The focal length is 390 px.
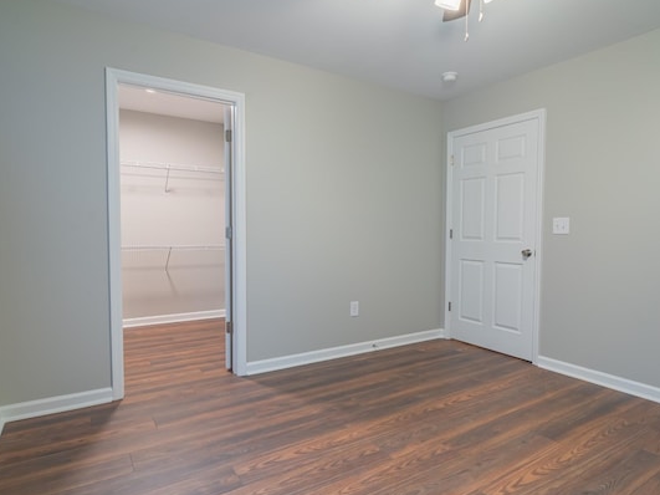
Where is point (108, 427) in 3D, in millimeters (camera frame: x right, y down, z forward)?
(-1192, 972, 2163)

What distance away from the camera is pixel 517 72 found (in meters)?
3.05

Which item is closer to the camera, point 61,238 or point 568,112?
point 61,238

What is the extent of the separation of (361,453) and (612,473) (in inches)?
44.0

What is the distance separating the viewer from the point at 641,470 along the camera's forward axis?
167 centimetres

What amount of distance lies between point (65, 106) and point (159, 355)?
205cm

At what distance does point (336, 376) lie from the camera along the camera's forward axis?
2877 millimetres

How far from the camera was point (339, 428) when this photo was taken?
210 centimetres

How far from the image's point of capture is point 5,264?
2.22 meters

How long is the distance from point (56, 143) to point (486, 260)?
3276 millimetres

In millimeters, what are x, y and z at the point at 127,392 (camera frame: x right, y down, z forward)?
(-1332, 957, 2633)

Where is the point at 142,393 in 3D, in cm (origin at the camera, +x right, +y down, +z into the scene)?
(-123, 96, 261)

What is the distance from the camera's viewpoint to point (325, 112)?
10.5ft

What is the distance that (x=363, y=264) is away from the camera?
344 centimetres

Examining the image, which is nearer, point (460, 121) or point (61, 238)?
point (61, 238)

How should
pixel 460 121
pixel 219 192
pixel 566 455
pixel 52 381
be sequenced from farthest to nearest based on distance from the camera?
pixel 219 192 → pixel 460 121 → pixel 52 381 → pixel 566 455

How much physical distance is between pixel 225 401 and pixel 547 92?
322 cm

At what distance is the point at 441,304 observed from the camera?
3894 millimetres

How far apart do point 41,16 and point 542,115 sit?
3367 millimetres

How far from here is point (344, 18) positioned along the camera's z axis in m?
2.33

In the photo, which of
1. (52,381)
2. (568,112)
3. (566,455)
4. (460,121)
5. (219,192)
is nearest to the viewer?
(566,455)

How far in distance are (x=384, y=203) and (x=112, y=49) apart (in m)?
2.28
